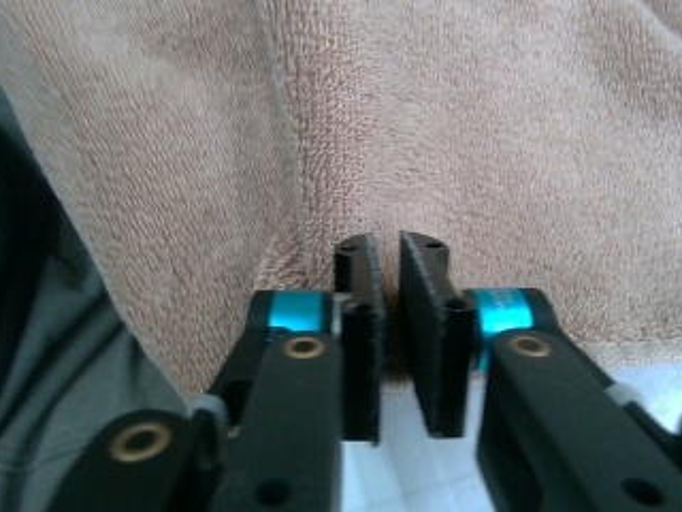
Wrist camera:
Is the spot at (239,71) less than 20 cm away from where the picture was taken? Write 1 for yes and 0 for no. 1
What depth does the camera see the towel seen at (529,139) at? 18.2 cm
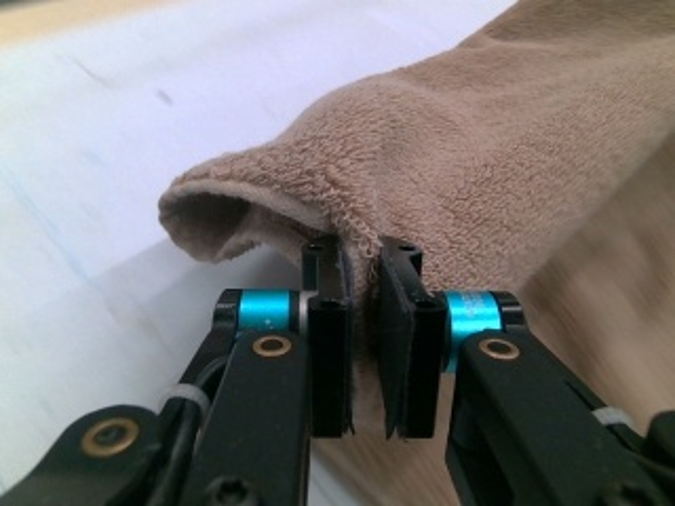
Is the spot at (298,157) less than 30 cm away from where the picture was taken? Write 1 for yes and 0 for no. 1
What depth does the camera see the spot at (102,127) at? 22.9 cm
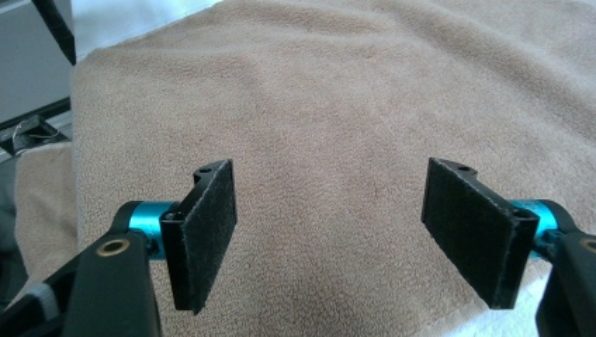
Is the towel seen at (338,91) less than 10 cm away from where the picture was taken? Write 1 for yes and 0 for no. 0
What depth does the camera see the spot at (475,89) at? 21.2 cm
